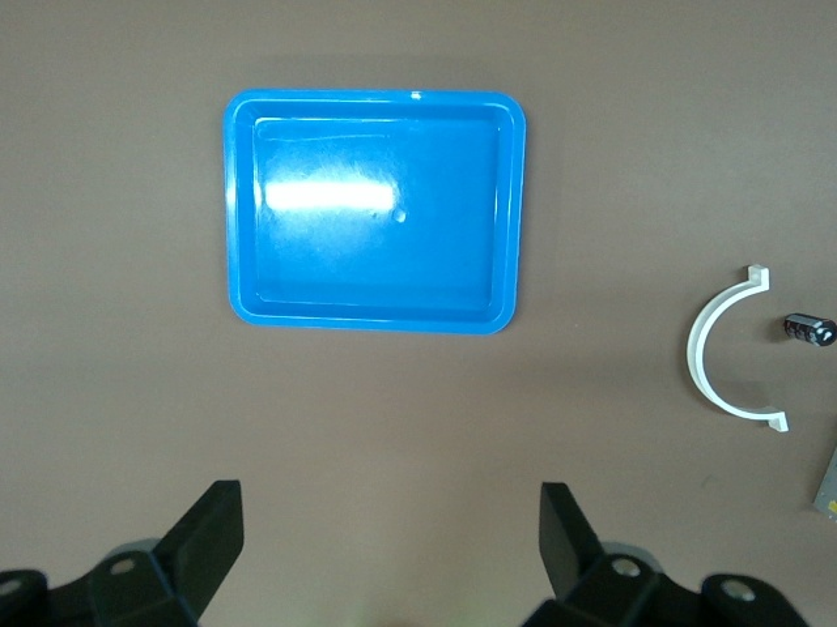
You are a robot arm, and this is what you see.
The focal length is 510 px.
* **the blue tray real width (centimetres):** 33.3
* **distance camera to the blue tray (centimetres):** 58.6
